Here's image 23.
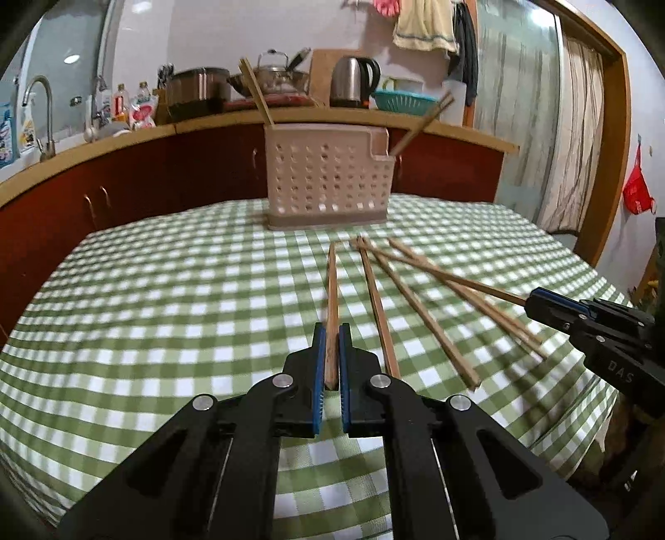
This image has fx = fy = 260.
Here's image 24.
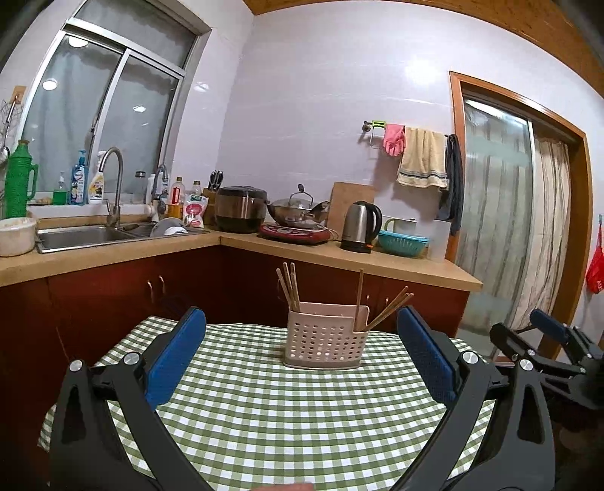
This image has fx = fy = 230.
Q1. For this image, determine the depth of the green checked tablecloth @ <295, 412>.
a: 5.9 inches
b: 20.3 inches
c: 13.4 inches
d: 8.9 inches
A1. c

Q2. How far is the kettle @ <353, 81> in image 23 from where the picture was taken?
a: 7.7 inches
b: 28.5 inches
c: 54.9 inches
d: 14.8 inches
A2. b

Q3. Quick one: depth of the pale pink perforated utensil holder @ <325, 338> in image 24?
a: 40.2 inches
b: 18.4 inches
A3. b

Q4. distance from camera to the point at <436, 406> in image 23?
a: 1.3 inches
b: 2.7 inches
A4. b

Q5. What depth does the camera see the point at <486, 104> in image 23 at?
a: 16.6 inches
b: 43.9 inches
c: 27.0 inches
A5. b

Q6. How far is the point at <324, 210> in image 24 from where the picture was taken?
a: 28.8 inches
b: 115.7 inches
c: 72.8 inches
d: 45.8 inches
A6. d

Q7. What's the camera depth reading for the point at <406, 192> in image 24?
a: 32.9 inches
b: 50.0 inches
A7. b

